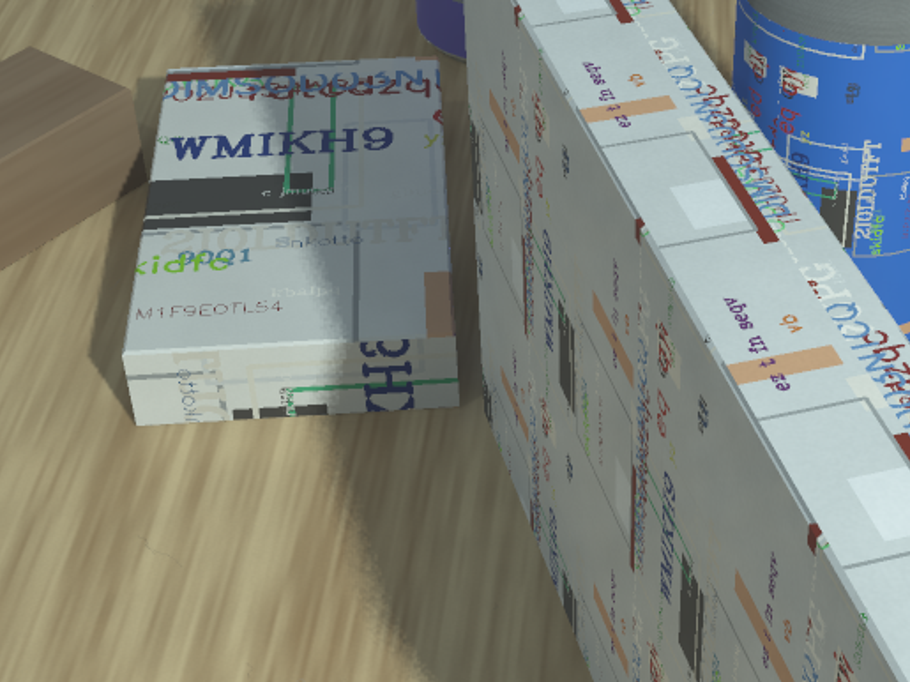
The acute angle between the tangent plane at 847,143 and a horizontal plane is 90 degrees.
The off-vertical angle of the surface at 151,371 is 0 degrees.
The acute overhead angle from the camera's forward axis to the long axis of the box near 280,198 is 0 degrees.
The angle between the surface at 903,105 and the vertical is 0 degrees.
